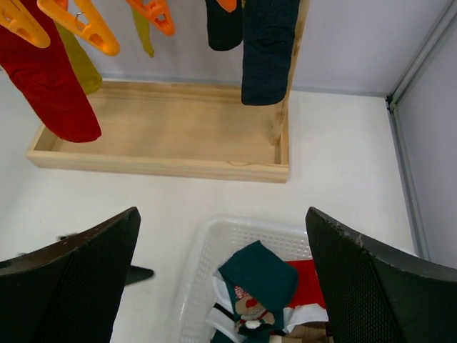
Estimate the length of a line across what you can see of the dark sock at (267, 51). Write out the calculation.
Physical size ≈ 7.2 cm
Edges: (244, 51), (292, 53)
Size in the image = √((292 - 244)² + (53 - 51)²) = 48 px
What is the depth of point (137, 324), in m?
0.47
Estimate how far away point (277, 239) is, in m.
0.46
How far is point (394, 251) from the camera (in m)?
0.09
